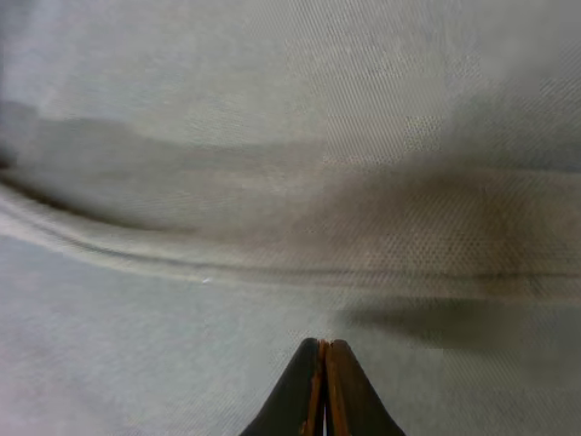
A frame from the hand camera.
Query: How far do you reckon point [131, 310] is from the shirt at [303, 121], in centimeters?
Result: about 9.3 cm
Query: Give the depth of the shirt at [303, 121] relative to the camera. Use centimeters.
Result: about 12.7 cm
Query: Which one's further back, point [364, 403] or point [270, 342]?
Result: point [270, 342]
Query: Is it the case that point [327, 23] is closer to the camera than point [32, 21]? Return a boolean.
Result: true
